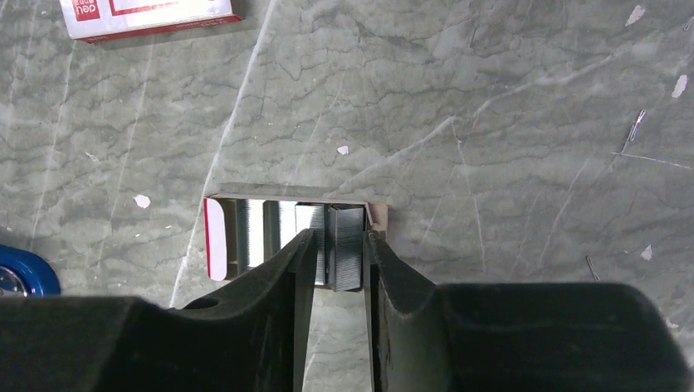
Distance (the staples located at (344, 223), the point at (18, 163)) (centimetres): 15.8
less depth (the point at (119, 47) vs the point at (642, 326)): point at (642, 326)
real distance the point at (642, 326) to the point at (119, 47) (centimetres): 18.8
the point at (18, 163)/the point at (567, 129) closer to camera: point at (567, 129)
